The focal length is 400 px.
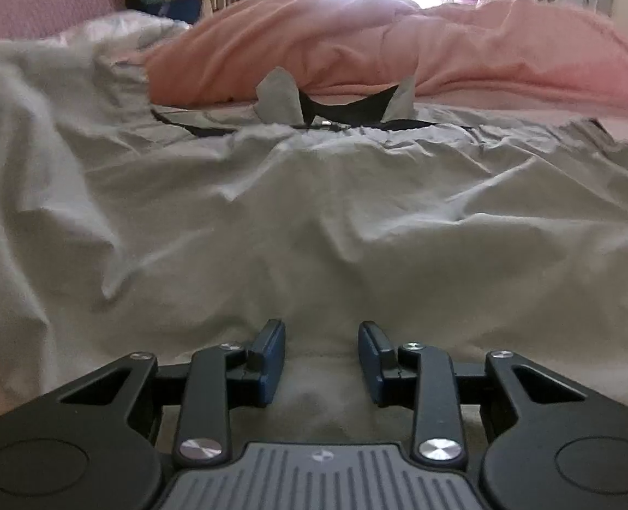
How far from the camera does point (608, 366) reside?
0.127m

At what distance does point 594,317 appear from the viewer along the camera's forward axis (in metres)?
0.143

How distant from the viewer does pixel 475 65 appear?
21.23 inches

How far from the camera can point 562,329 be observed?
0.144 m

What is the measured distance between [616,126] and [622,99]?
20.4 cm

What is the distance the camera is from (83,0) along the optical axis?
4.329 feet

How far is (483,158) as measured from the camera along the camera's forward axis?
251 millimetres

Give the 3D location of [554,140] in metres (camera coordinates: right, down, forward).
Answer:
(0.190, -0.089, 0.275)

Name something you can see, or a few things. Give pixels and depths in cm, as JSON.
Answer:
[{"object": "pink quilt", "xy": [428, 44], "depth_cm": 56.1}]

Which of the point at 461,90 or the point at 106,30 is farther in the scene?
the point at 106,30

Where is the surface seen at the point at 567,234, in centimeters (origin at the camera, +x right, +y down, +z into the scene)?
(12.2, -0.9, 17.0)

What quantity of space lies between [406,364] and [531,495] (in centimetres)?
5.4

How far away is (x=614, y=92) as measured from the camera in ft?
1.660

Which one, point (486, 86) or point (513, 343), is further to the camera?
point (486, 86)

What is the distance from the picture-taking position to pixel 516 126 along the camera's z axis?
1.057 feet

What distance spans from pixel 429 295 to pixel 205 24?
58.9 centimetres

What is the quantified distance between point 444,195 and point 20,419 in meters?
0.199

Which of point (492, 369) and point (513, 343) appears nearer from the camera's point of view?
point (492, 369)
